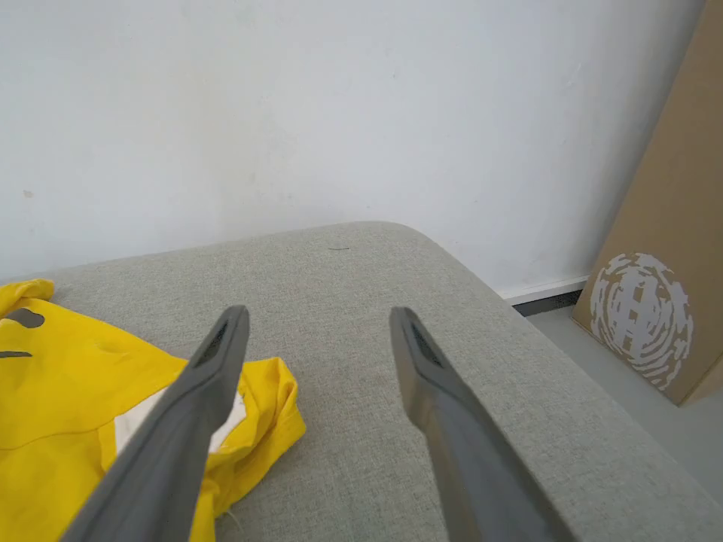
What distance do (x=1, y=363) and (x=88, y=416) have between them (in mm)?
70

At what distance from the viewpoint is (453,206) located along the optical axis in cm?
61.2

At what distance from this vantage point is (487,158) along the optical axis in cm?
58.5

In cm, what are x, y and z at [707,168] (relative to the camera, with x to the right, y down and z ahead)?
(46.7, -13.8, 53.5)

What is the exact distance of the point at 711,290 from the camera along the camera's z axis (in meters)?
0.559

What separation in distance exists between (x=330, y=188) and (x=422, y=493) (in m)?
0.416

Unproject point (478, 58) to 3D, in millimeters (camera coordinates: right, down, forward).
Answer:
(150, -276, 497)

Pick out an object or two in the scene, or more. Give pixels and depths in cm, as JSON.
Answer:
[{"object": "cardboard box", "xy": [707, 226], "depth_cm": 54.8}, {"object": "white wall", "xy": [218, 113], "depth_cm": 42.3}]

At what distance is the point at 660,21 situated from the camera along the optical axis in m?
0.557

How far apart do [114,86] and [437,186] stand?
1.444 ft

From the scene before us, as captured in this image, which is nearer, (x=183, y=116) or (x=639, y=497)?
(x=639, y=497)

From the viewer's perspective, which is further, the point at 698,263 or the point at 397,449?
the point at 698,263

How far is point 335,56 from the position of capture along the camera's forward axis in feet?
1.428

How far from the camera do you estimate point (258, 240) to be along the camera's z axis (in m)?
0.396

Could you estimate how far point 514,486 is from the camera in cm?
6.1

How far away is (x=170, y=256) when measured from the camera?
0.362 m

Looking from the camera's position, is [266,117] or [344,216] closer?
[266,117]

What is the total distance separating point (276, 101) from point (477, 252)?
42.7 cm
